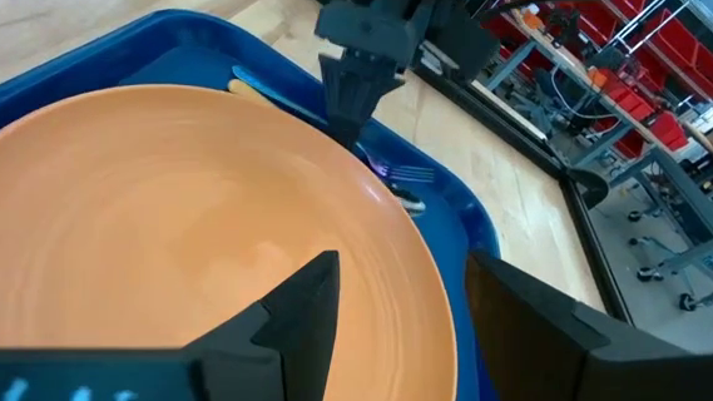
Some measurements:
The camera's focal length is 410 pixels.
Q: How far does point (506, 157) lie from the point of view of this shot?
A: 60.8cm
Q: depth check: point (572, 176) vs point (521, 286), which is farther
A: Point (572, 176)
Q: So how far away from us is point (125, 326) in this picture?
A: 17.9cm
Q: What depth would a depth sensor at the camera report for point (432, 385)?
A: 21.7cm
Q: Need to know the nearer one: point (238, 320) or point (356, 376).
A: Point (238, 320)
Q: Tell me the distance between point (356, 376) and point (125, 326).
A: 11.7cm
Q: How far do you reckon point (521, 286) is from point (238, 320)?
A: 5.4cm
